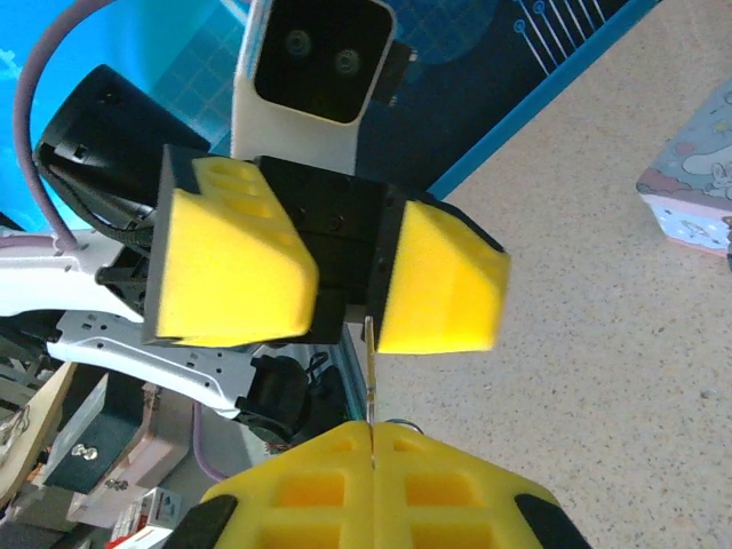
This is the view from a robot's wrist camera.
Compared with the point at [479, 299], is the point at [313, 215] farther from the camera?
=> Yep
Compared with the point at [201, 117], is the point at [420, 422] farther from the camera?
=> Nope
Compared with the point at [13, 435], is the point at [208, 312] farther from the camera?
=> Nope
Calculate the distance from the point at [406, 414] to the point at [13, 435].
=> 215.9 cm
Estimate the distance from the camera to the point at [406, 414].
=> 51.8 cm
